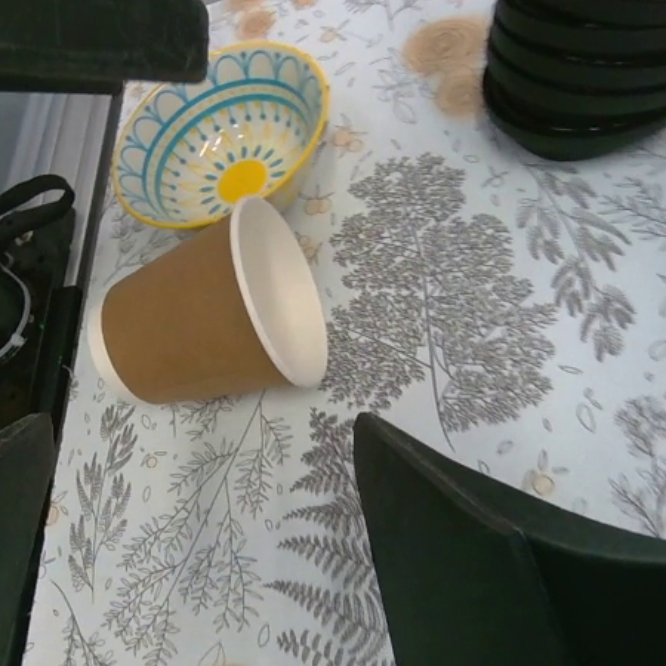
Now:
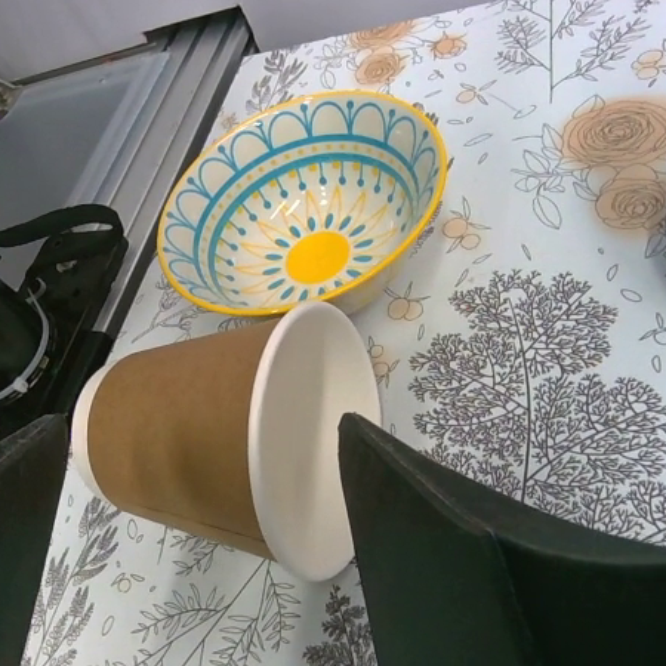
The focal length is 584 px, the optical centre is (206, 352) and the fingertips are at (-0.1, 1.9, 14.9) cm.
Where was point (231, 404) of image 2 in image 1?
[219, 277]
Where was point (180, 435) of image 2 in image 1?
[186, 316]
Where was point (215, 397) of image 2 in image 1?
[204, 278]
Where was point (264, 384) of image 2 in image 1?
[238, 252]
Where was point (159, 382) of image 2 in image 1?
[154, 288]
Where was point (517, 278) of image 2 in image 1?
[393, 165]
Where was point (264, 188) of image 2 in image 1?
[187, 136]
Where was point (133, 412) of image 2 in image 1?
[141, 316]
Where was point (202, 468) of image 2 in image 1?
[210, 334]
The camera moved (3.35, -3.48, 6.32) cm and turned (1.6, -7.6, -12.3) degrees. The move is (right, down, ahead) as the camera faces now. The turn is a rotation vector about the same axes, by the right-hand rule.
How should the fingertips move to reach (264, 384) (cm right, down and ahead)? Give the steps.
Match in image 1: (238, 252)
Lens distortion: small
With the camera's turn undone = (238, 252) rotated by (-1.6, 7.6, 12.3) degrees = (335, 285)
Shift in y = 285 - 384 = -99 px
Pixels from centre = 285 - 352 = -67 px
Depth = (focal length · move down - pixels from centre · move ahead) / shift = (584 · (-3.48) - (-67) · 6.32) / (-99) = (-2032.32 - (-423.44)) / (-99) = -1608.88 / (-99) = 16.3 cm
Right of the camera = (x - centre x) · depth / focal length = (264 - 206) · 16.3 / 584 = 1.6 cm
Down from the camera = (y - centre y) · depth / focal length = (384 - 352) · 16.3 / 584 = 0.9 cm
From the fingertips = (right, down, depth) - fingertips = (1.6, 0.9, 16.3) - (-0.1, 1.9, 14.9) = (1.7, -1.0, 1.4) cm
Would the fingertips close on that exact spot? no
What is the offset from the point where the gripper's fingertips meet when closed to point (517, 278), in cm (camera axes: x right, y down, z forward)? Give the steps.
Match in image 1: (393, 165)
Lens distortion: small
With the camera's turn undone = (393, 165) rotated by (-1.6, 7.6, 12.3) degrees = (517, 227)
Shift in y = 227 - 278 = -51 px
Pixels from centre = 227 - 352 = -125 px
Depth = (focal length · move down - pixels from centre · move ahead) / shift = (584 · (-3.48) - (-125) · 6.32) / (-51) = (-2032.32 - (-790)) / (-51) = -1242.32 / (-51) = 24.4 cm
Right of the camera ≈ 13.2 cm
Down from the camera ≈ -3.1 cm
From the fingertips = (right, down, depth) - fingertips = (13.2, -3.1, 24.4) - (-0.1, 1.9, 14.9) = (13.3, -5.0, 9.5) cm
Would the fingertips close on that exact spot? no
